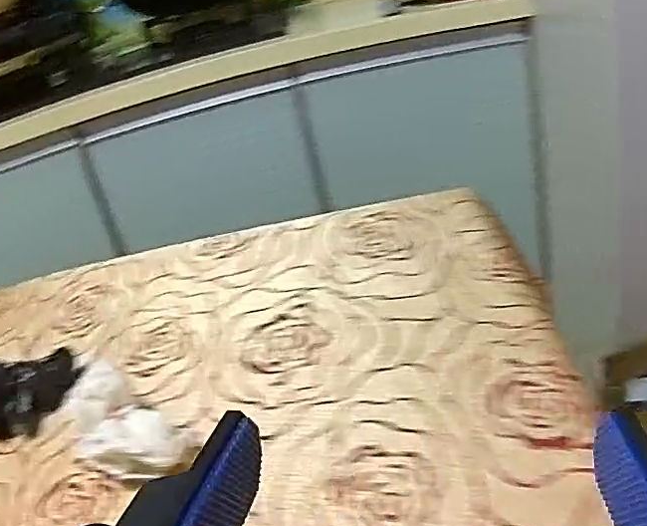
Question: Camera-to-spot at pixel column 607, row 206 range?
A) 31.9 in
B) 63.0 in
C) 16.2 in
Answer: A) 31.9 in

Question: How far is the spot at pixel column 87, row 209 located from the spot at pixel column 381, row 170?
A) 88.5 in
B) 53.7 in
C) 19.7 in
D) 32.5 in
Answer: C) 19.7 in

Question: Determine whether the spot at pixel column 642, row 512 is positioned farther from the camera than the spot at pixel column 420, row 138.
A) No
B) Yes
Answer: A) No

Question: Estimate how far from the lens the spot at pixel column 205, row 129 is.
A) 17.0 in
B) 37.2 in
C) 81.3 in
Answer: B) 37.2 in

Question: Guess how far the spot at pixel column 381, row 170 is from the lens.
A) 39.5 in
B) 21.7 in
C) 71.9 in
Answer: A) 39.5 in

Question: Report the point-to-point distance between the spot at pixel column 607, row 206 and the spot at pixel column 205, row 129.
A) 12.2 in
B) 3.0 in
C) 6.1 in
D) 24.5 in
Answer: D) 24.5 in

